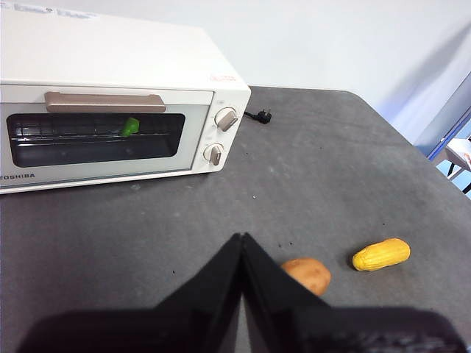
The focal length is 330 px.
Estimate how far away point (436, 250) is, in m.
0.700
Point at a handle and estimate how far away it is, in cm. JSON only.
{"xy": [59, 102], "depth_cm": 36.9}
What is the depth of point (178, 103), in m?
0.465
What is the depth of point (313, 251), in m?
0.591
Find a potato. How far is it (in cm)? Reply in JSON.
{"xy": [307, 271], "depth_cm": 48.2}
